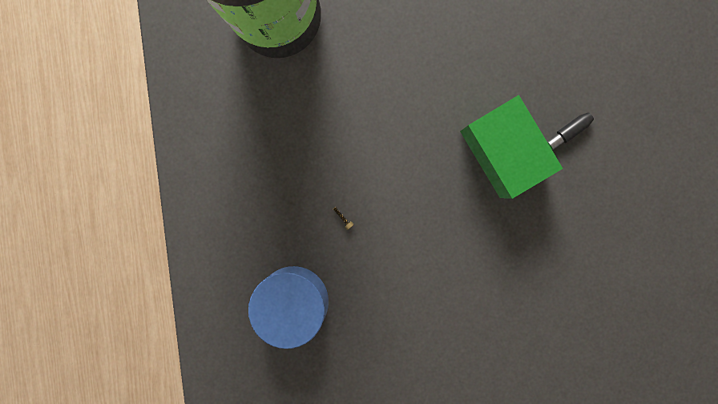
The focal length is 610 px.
Q1. The block at (511, 149) — depth in centimeters?
A1. 48.1

Q2. How far does the plug at (570, 130) lie from the point of view of this shot in centimeters?
A2. 51.7

Q3. From the camera's viewpoint, is the spot at (34, 50) closer in than the cylinder at (288, 307)? Reply YES or NO.
A3. NO

Q4. If I'm looking through this camera, how far away is the spot at (440, 178) in centimeters?
A4. 53.3

